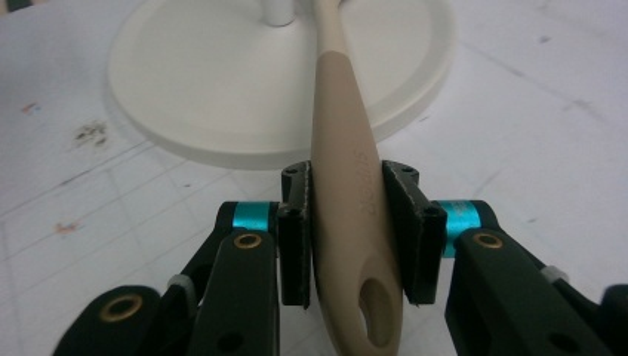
Query: Measure how much further back the point at (x=209, y=95) is relative to the point at (x=587, y=245). Answer in centimeters.
Result: roughly 4.5 centimetres
Query: Is the point at (x=584, y=272) in excess of 6 centimetres from the lens? True or false?
Result: true
Query: I'd like to know the distance between the point at (x=288, y=159) and the point at (x=209, y=95). Answer in centimeters.
Result: roughly 5.8 centimetres
Query: For this image, determine the depth of the point at (x=288, y=159). Answer in centimeters.
Result: roughly 14.6 centimetres
Query: which is deeper the point at (x=51, y=315) or the point at (x=621, y=138)
Result: the point at (x=621, y=138)
